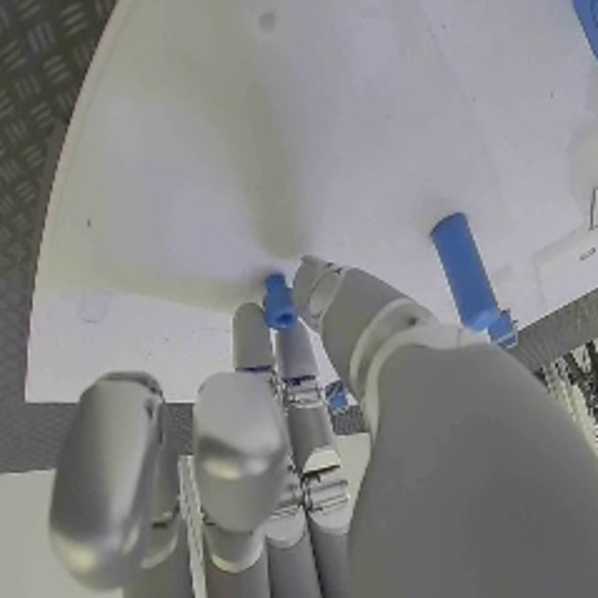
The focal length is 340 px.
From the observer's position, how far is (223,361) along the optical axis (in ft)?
0.683

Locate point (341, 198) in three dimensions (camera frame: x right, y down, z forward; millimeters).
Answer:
(15, -31, 128)

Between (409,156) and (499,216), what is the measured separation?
69 mm

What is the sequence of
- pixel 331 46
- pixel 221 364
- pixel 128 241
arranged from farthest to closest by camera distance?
pixel 221 364 → pixel 128 241 → pixel 331 46

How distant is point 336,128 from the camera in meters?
0.105

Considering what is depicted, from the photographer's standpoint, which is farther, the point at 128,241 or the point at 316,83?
the point at 128,241

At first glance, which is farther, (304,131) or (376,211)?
(376,211)

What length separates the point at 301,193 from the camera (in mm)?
123

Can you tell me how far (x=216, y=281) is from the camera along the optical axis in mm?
150

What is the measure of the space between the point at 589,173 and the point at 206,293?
0.588 feet

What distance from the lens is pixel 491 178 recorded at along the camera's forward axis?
12.9cm

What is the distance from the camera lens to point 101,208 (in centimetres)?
10.5

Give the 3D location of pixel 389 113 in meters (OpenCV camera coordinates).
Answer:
(0.026, -0.049, 0.103)

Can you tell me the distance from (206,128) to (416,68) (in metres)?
0.061

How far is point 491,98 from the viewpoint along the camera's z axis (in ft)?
0.325

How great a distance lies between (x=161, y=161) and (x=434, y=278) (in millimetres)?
149

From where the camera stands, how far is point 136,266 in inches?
5.11

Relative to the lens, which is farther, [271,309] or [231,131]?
[271,309]

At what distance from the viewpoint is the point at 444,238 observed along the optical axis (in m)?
0.132

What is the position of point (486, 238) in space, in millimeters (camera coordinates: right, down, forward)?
(98, -31, 165)

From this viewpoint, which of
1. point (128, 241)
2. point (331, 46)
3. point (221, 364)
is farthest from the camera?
point (221, 364)

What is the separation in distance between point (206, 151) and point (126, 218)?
0.034m
